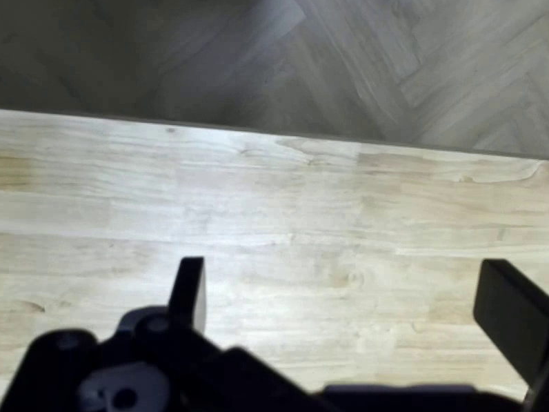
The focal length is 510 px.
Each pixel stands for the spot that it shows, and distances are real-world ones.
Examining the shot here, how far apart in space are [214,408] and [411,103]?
4.314 ft

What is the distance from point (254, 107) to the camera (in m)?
1.245

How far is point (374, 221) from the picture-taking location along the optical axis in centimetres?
63.4

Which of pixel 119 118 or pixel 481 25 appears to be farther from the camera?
pixel 481 25

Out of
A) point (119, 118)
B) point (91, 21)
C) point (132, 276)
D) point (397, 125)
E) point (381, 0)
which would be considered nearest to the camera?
point (119, 118)

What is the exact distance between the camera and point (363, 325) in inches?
27.09

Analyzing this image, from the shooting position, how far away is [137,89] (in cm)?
117.9

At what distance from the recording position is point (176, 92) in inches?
47.09

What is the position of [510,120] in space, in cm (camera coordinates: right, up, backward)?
(62.8, 22.8, -139.0)

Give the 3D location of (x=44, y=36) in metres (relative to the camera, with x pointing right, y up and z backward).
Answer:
(-0.511, 0.375, -1.105)

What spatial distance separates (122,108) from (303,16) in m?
0.478

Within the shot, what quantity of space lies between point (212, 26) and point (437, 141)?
657 mm

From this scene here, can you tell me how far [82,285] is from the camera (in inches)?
23.29

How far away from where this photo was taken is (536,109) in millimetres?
1395

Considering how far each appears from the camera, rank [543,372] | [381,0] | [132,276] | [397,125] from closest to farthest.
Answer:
[543,372]
[132,276]
[381,0]
[397,125]

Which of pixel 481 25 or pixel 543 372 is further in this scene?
pixel 481 25

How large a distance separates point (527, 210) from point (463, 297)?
0.460ft

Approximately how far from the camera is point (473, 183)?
2.103ft

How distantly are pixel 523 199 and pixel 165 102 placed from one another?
82.4 cm

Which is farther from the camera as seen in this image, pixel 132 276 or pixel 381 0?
pixel 381 0

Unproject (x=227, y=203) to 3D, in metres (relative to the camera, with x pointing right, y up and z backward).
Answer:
(-0.055, 0.003, -0.589)

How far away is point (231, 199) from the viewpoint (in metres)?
0.588

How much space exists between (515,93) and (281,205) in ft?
3.368
